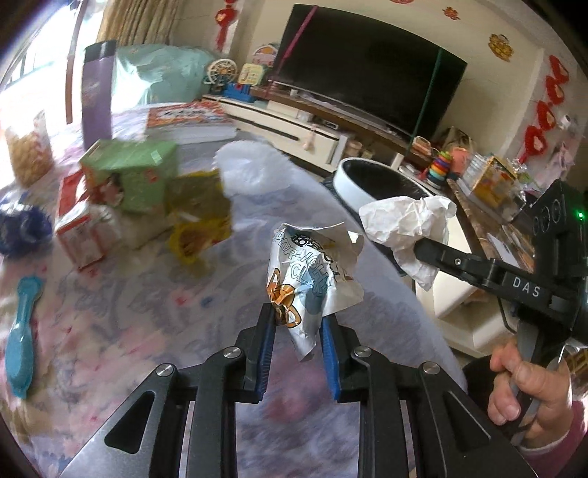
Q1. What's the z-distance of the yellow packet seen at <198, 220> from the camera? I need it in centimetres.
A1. 14.0 cm from the camera.

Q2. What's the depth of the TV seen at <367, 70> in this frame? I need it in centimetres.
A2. I'd say 96.1 cm.

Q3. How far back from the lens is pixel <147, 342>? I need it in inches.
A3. Pixel <147, 342> sits about 4.7 in away.

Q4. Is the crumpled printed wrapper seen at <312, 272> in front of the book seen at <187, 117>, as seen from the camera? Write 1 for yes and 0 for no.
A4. 1

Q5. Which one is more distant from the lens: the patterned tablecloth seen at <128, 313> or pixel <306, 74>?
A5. Pixel <306, 74>.

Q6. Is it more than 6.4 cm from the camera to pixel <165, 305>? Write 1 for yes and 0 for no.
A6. 1

